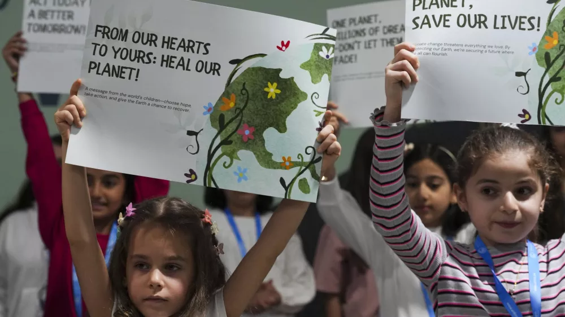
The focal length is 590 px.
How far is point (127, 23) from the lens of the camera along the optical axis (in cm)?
156

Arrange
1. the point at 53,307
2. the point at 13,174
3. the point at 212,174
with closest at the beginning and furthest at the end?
the point at 212,174
the point at 53,307
the point at 13,174

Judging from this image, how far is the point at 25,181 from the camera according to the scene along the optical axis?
3.06m

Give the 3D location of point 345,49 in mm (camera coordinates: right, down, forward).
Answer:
(271, -470, 2549)

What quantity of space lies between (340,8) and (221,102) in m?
1.21

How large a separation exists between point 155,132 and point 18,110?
2.00m

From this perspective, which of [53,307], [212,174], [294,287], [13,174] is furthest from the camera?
[13,174]

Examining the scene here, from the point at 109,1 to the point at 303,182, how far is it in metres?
0.69

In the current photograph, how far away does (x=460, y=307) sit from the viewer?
1.57m

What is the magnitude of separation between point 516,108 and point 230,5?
7.09 ft

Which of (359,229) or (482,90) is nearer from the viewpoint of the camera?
(482,90)

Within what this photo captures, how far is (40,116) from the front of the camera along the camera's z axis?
8.50ft

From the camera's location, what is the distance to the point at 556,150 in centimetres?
248

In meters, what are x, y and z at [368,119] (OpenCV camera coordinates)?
(0.35, -0.16, 2.44)

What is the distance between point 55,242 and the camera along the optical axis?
2.33 m

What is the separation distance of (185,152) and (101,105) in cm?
25

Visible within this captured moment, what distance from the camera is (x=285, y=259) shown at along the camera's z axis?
2783 millimetres

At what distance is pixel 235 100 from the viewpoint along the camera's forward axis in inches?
61.8

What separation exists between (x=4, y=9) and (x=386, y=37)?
2143 mm

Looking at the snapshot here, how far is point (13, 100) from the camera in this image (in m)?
3.24

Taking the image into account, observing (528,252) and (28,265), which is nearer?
(528,252)

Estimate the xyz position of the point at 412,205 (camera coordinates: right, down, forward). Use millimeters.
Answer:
(544, 198, 2488)
